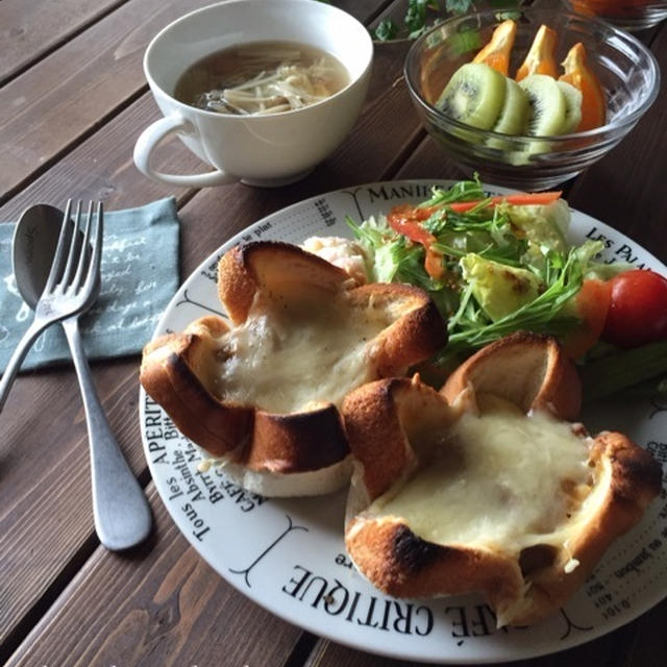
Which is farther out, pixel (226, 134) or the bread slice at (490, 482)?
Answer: Pixel (226, 134).
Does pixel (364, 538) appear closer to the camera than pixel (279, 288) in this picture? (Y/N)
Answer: Y.
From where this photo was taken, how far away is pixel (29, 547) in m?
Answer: ~0.428 m.
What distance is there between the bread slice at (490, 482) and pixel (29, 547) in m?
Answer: ~0.183 m.
